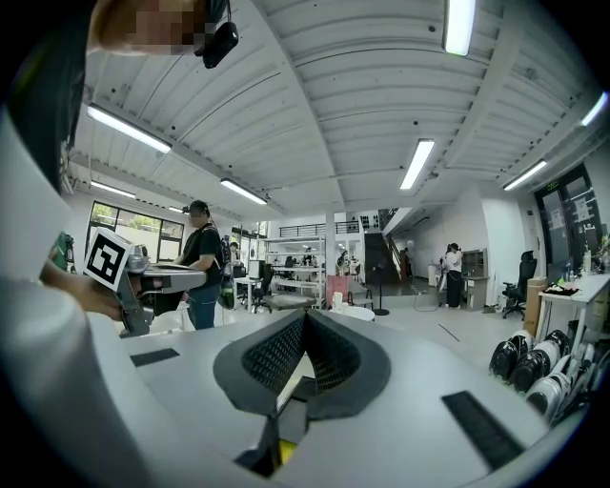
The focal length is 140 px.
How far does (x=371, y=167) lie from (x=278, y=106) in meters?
1.874

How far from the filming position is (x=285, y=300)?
2063 millimetres

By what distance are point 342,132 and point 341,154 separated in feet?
1.565

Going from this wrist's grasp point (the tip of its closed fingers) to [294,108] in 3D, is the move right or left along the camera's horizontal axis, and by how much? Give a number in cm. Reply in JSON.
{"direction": "left", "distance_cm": 12.8}

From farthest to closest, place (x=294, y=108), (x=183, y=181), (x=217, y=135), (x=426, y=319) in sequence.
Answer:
1. (x=183, y=181)
2. (x=426, y=319)
3. (x=217, y=135)
4. (x=294, y=108)

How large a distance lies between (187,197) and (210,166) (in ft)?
7.252

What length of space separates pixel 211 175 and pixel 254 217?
297.1 centimetres

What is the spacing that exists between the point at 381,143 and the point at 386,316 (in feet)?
10.537

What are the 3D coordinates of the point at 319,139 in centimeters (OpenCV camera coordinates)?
(18.0, -128.8, 162.8)

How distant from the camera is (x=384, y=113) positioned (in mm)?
1277

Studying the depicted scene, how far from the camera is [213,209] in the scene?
4490mm

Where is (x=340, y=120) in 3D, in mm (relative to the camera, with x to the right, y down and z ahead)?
(437, -1497, 1478)

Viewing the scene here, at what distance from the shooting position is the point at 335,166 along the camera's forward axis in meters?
2.432

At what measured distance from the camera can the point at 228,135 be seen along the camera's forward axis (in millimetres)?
1667

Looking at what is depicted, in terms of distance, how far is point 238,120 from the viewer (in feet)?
4.711

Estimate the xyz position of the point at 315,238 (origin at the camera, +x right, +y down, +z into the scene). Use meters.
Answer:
(0.288, -0.052, 4.038)

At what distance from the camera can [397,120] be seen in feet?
4.350

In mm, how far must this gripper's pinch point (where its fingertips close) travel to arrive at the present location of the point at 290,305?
1905

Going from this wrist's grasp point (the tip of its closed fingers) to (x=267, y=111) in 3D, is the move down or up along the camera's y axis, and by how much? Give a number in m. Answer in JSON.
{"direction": "up", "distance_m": 1.589}

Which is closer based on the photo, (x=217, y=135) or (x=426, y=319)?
(x=217, y=135)

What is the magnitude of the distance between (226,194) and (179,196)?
4.847 feet

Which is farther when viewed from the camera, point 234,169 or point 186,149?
point 234,169

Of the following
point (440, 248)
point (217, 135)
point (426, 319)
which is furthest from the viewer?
point (440, 248)

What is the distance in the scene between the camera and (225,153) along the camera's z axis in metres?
2.035

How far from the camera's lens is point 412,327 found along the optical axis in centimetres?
201.5

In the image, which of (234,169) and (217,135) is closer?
(217,135)

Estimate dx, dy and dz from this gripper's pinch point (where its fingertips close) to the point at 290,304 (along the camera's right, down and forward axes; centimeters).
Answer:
(-20.1, 80.7, 174.2)
